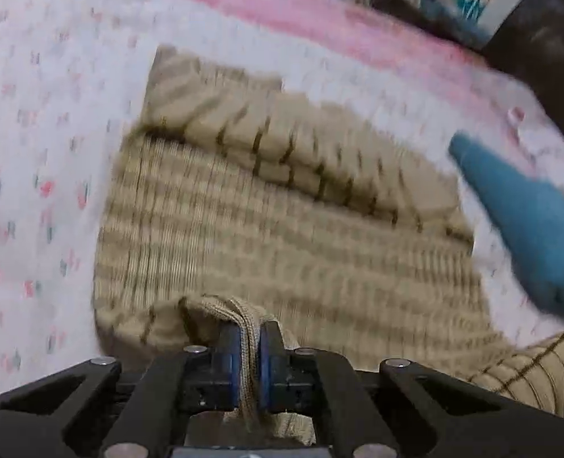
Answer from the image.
1. Could you tell me how far apart the point at (x=216, y=455) and the point at (x=549, y=58) really are (cm)? Roughly is fine. Return JSON.
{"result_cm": 179}
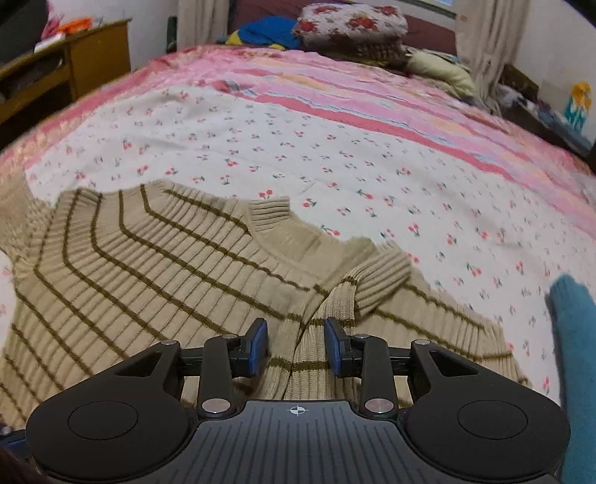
2. Could you tell me how far apart the point at (x=80, y=207) and the point at (x=425, y=214) really are (cm)? Roughly is fine. Return JSON.
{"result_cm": 36}
